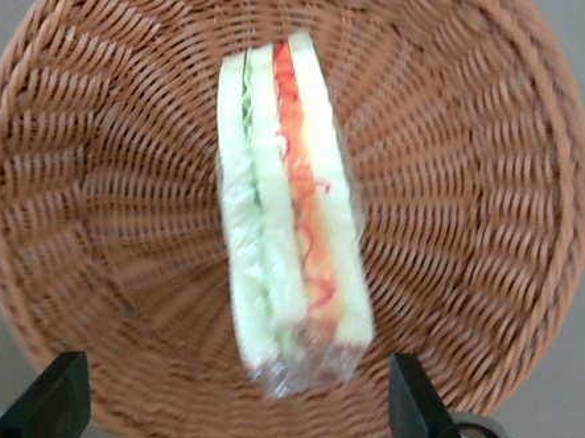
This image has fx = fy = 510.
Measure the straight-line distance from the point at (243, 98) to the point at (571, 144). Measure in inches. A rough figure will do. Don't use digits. six inches
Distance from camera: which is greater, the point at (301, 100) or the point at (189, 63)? the point at (189, 63)
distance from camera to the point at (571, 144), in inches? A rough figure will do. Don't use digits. nine inches
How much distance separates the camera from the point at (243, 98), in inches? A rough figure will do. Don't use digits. nine inches
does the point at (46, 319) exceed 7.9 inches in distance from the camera yes
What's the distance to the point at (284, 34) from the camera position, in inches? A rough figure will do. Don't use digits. ten inches
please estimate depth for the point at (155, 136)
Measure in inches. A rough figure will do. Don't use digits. eleven inches
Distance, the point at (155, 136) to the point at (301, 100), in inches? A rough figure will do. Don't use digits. four inches
